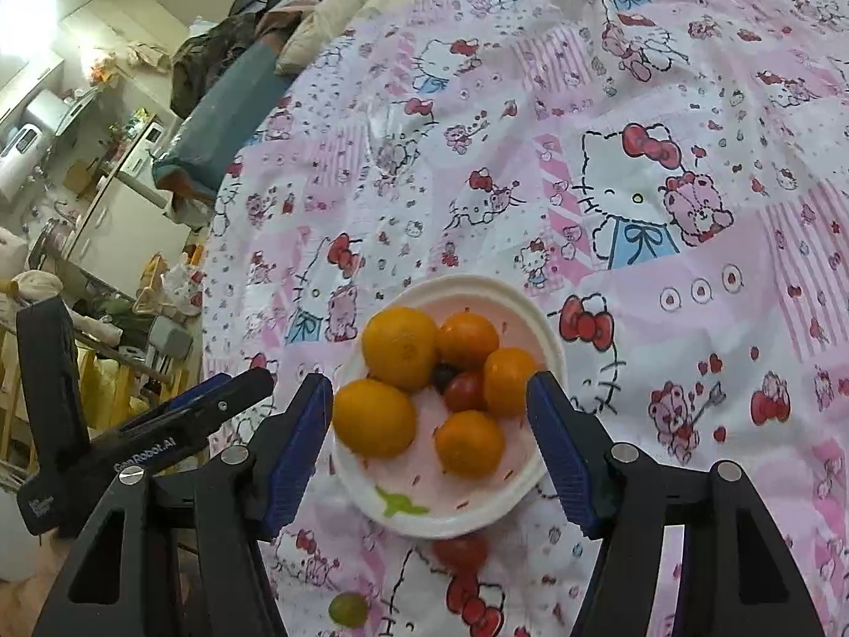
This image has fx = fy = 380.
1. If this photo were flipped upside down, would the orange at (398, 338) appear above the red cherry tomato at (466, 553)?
no
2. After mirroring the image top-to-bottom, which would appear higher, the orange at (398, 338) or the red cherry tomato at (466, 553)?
the red cherry tomato
